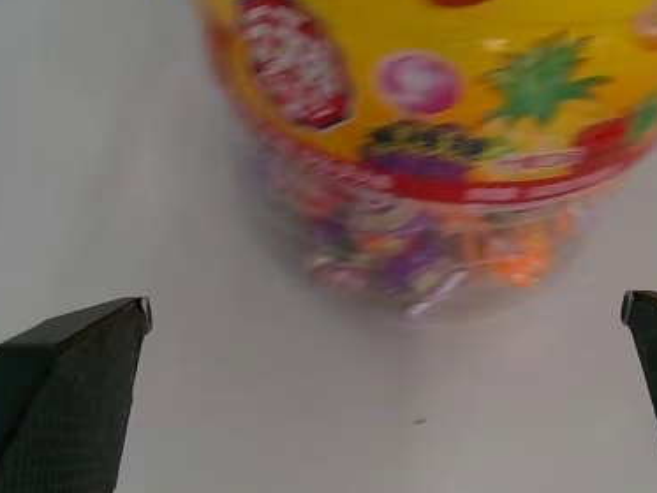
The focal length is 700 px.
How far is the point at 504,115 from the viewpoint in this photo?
0.446ft

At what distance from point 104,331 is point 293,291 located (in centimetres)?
16.5

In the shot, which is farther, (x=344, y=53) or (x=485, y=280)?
(x=485, y=280)

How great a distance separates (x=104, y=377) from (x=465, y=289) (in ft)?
0.55

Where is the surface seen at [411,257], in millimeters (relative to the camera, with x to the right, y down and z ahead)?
(26, 4, 220)

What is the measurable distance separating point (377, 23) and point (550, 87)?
3.5 cm

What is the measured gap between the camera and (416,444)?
0.739 feet

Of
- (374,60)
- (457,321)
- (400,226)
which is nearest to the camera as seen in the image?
(374,60)

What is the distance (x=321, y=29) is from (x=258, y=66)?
0.98 inches

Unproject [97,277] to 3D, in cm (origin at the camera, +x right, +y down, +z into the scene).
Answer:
(-8.3, 1.1, 25.3)

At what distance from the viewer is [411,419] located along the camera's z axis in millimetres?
230

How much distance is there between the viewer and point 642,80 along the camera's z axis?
0.433 feet

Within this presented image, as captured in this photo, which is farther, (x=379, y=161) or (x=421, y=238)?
(x=421, y=238)

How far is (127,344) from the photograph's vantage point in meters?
0.10

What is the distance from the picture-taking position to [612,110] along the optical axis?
0.14 meters

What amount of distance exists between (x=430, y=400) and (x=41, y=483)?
0.586ft

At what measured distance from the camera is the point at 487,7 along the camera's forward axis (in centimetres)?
11.8

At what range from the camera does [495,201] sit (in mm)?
160

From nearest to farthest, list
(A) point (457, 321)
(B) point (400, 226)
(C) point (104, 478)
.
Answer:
(C) point (104, 478), (B) point (400, 226), (A) point (457, 321)

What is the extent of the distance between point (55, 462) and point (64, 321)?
0.78 inches

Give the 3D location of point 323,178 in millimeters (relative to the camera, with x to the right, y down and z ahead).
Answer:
(-1, -17, 176)

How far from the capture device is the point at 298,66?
144 millimetres

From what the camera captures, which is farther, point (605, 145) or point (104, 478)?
point (605, 145)
